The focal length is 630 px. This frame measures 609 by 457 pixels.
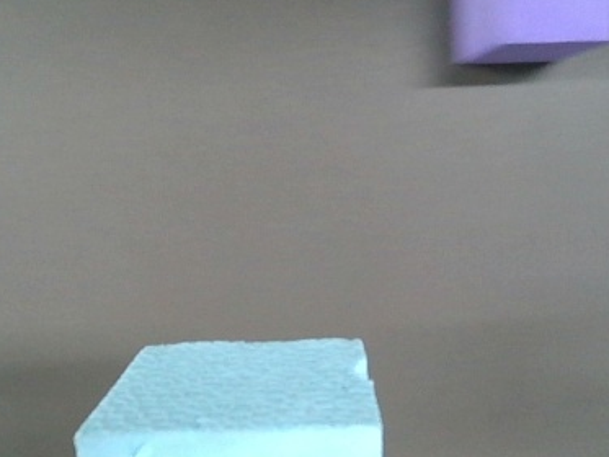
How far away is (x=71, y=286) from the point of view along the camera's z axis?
36.0 cm

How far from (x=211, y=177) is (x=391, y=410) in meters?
0.181

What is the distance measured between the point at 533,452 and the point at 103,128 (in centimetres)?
33.5

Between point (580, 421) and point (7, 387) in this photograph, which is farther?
point (580, 421)

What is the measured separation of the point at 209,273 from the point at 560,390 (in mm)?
237

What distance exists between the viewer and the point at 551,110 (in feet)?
1.280

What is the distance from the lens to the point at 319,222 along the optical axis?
37.7 centimetres

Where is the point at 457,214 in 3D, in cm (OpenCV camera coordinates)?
(9.2, -0.8, 38.7)

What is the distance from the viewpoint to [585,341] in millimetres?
405

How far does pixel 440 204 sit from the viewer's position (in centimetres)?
38.6

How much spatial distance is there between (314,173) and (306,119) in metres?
0.031

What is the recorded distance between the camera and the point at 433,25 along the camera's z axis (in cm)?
37.6

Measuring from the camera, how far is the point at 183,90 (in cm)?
36.1

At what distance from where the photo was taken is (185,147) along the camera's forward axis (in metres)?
0.363

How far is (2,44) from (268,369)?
29.0 cm

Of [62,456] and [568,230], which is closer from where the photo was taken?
[62,456]

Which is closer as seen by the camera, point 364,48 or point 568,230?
point 364,48

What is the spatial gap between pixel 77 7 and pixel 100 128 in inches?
2.59

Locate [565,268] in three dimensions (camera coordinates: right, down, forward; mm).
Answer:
(162, 26, 399)

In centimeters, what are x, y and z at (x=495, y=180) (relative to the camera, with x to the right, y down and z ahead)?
(11.5, -2.8, 38.9)

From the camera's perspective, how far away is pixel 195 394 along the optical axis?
12.7 cm
